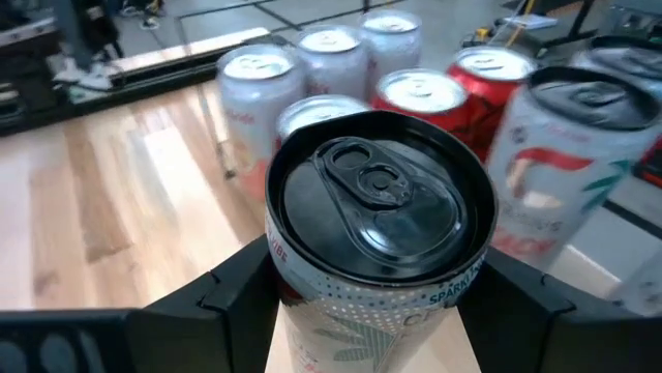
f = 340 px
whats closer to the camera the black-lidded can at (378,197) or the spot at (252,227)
black-lidded can at (378,197)
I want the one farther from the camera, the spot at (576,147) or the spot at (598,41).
spot at (598,41)
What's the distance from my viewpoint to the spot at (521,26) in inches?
108.2
